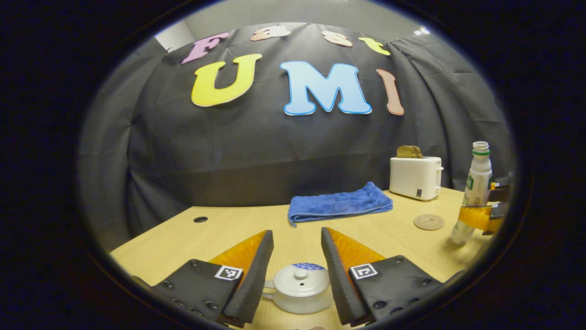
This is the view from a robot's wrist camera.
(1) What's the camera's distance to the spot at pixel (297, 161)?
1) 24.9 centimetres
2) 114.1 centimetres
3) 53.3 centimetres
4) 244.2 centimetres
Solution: 3) 53.3 centimetres
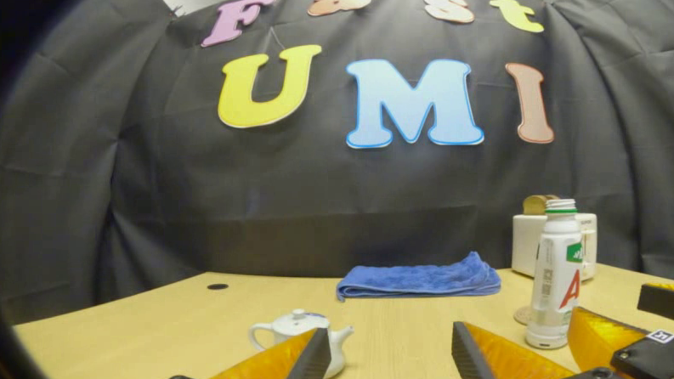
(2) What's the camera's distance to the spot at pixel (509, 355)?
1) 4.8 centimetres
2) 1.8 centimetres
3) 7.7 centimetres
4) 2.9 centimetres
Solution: 3) 7.7 centimetres
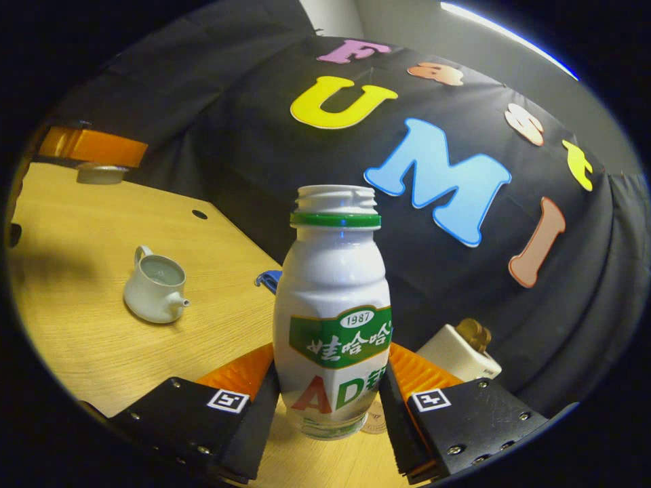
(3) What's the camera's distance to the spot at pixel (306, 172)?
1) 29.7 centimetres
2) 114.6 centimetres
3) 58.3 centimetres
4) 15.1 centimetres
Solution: 3) 58.3 centimetres
